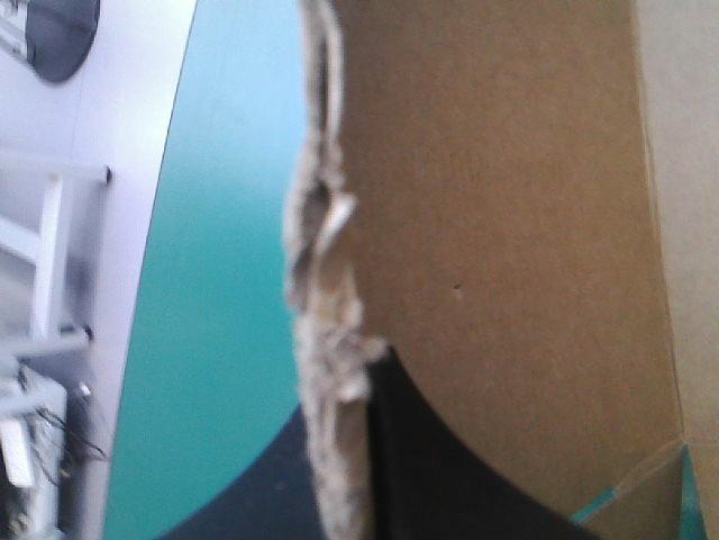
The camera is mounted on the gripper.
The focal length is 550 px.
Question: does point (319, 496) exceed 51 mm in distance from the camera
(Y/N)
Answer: Y

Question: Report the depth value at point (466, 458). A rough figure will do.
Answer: 8 cm

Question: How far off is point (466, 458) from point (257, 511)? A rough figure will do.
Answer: 3 cm

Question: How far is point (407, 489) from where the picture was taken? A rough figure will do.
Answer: 7 cm

